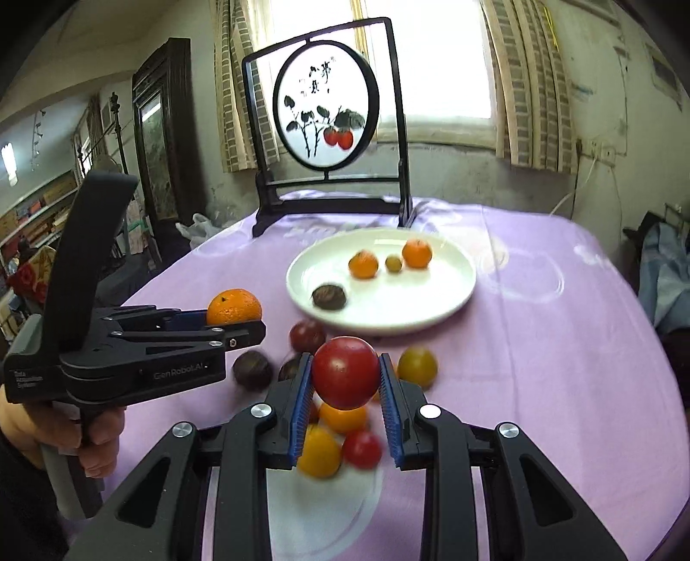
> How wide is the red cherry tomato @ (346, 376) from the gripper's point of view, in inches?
1.1
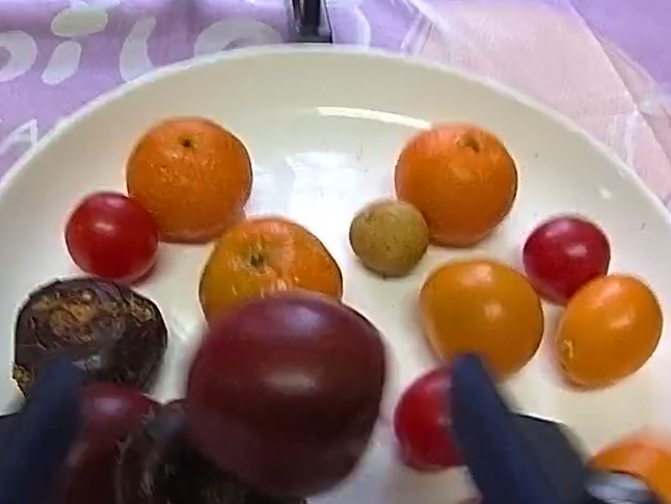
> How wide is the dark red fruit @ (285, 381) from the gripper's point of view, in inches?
1.2
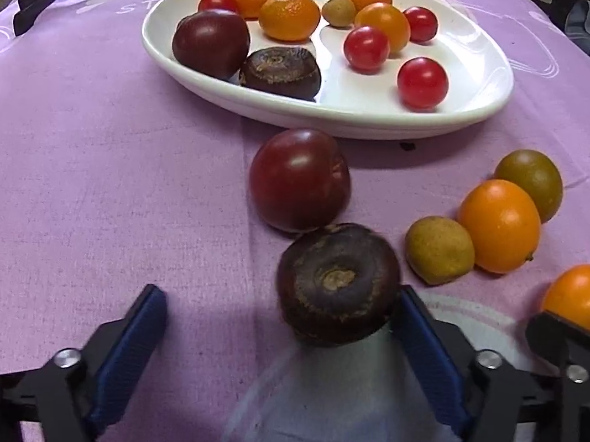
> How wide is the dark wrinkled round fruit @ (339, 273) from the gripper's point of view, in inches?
1.6
